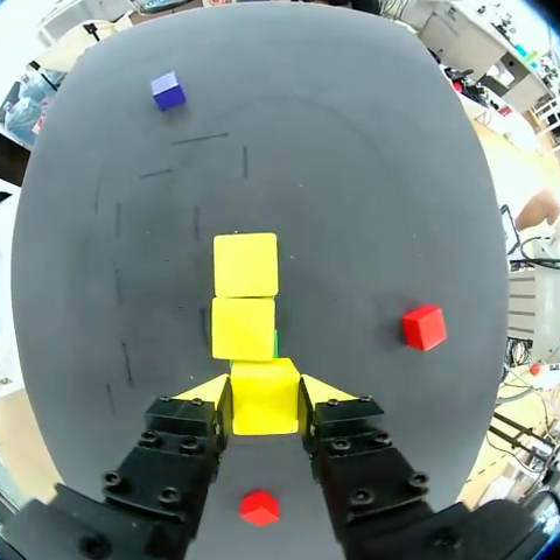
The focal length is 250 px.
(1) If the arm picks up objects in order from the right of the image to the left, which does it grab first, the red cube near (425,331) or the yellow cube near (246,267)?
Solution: the red cube
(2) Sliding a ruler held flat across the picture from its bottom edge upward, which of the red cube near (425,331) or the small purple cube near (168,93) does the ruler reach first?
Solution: the red cube
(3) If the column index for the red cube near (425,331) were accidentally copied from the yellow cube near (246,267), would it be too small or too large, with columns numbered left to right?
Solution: too small
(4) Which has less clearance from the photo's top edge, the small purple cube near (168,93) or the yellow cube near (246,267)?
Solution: the small purple cube
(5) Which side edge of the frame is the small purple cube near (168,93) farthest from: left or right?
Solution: right
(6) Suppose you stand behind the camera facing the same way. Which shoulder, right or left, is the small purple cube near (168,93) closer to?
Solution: left
